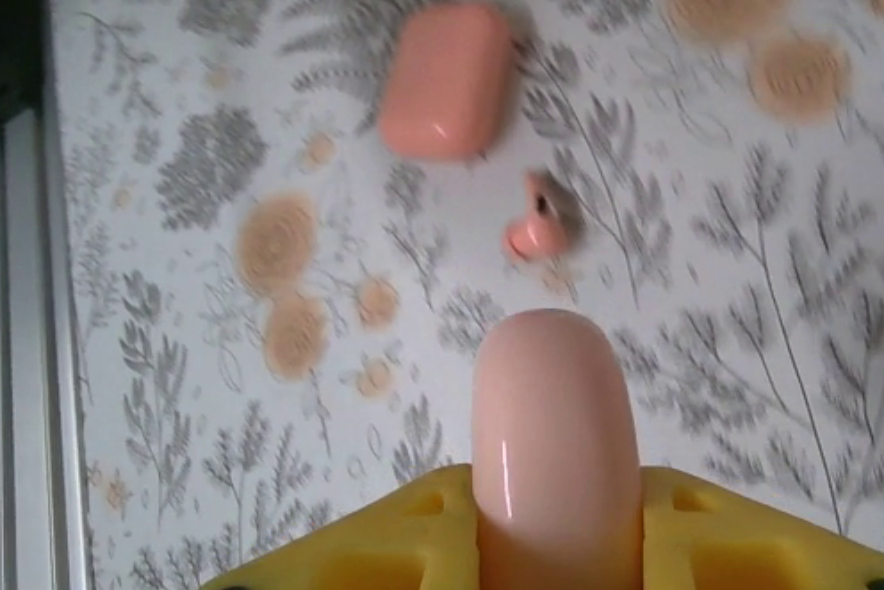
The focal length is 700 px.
[request] Would cropping away the left half of the photo leave the part of the floral cloth at x=815, y=93 in it?
[reply] yes
[request] After turning this image 90 degrees to the right, is the floral cloth at x=815, y=93 in the bottom or top half?
[reply] bottom
